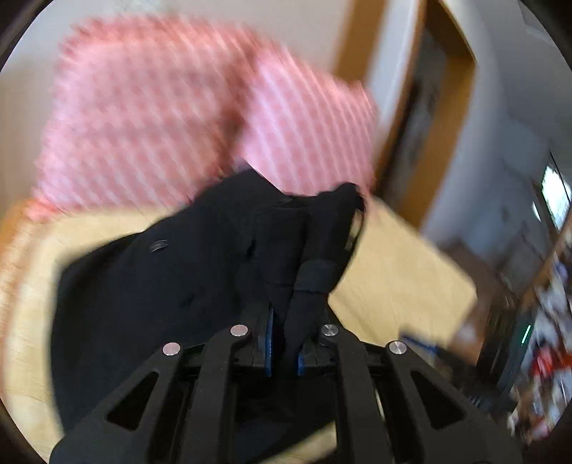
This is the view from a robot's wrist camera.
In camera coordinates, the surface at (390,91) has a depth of 703 millimeters.
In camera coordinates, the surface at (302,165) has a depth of 497 millimeters.
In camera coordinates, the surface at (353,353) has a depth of 66 millimeters.
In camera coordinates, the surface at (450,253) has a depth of 2215 millimeters.
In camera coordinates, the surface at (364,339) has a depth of 259 millimeters.
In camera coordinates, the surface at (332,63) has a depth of 542 millimeters.
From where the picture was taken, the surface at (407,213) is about 1688 millimeters away.
